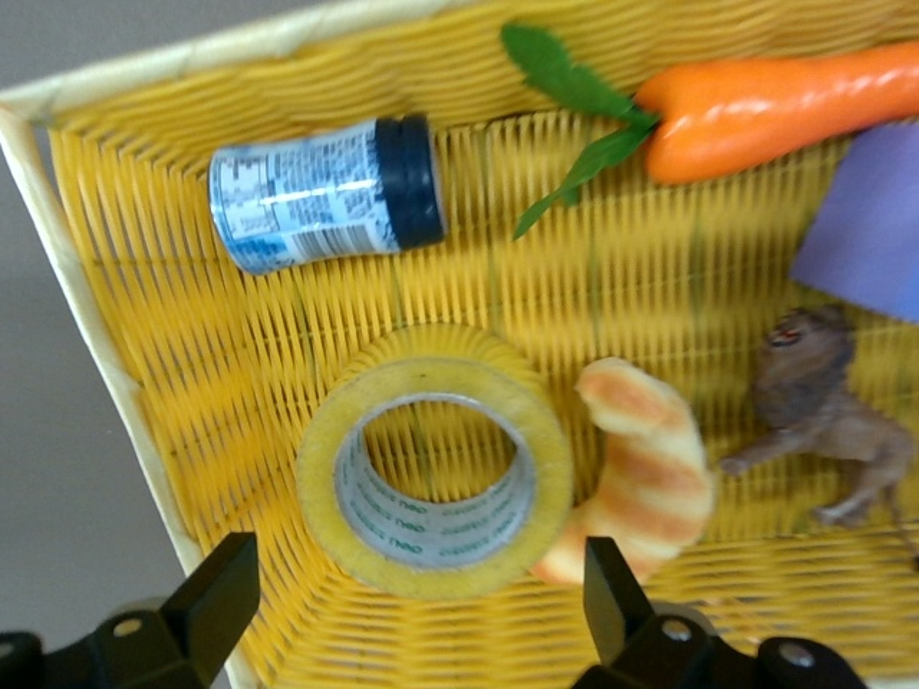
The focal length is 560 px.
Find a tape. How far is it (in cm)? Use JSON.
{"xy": [409, 546], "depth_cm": 24.5}
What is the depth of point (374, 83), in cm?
18.7
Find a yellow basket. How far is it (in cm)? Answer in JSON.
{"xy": [665, 279], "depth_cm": 24.2}
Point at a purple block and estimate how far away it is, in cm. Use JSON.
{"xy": [859, 251], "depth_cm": 19.7}
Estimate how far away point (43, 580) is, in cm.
31.5
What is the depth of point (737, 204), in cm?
23.0
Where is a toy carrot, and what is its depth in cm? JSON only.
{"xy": [728, 115], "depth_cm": 18.7}
